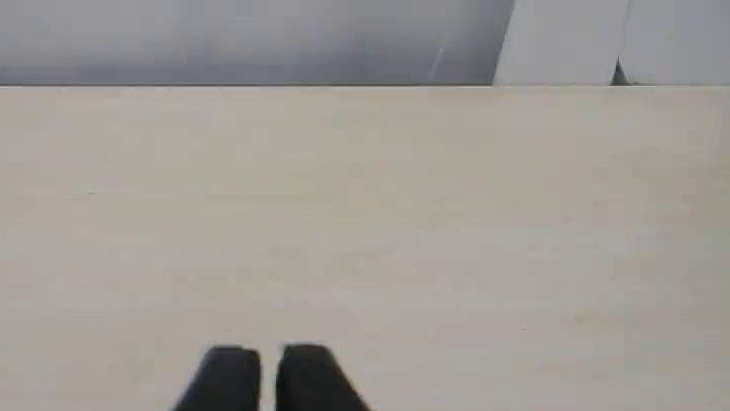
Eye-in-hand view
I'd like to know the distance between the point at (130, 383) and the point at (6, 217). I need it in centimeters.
16.2 cm.
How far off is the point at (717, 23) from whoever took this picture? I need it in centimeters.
75.3 cm.
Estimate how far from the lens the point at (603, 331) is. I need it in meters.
0.464 m.
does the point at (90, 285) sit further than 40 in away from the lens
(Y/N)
N.
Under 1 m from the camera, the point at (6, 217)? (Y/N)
Y.
